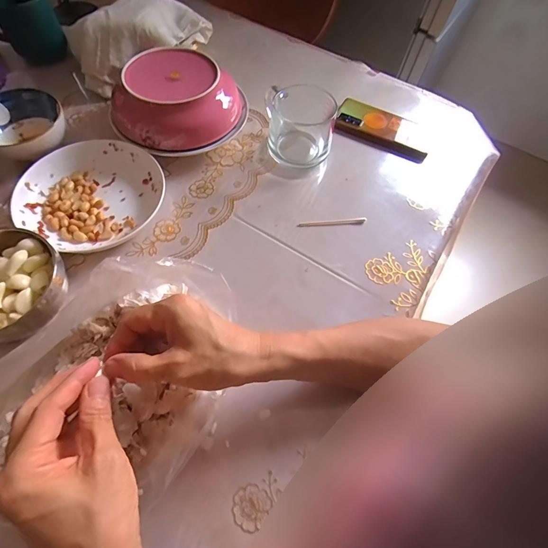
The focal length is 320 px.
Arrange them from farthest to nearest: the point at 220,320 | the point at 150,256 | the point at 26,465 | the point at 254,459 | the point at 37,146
the point at 37,146 > the point at 150,256 > the point at 254,459 > the point at 220,320 > the point at 26,465

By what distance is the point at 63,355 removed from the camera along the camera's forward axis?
32.3 cm

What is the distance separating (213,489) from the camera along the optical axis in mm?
291

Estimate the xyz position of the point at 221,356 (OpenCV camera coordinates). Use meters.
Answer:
(-0.038, 0.060, 0.231)

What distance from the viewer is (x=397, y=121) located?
0.533 meters

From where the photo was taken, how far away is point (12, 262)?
320 millimetres

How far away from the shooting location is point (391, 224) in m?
0.444

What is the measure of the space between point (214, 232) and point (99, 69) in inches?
13.11

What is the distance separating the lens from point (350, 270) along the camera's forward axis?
1.326 feet

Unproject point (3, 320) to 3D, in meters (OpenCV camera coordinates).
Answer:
(-0.259, 0.044, 0.306)

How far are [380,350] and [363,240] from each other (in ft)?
0.601

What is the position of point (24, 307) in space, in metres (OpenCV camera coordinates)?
(-0.243, 0.033, 0.312)

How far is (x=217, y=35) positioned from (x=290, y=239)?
21.31 inches

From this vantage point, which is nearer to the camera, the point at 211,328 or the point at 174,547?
the point at 211,328

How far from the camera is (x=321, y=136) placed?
1.554ft

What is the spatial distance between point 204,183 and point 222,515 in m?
0.388

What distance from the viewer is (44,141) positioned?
0.439 meters

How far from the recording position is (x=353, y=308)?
383 mm

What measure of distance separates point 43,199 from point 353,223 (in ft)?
1.339

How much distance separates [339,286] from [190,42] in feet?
1.616

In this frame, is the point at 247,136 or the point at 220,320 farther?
the point at 247,136

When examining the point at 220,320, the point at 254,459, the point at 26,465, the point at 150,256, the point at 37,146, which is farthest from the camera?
the point at 37,146

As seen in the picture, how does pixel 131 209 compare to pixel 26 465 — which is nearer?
pixel 26 465
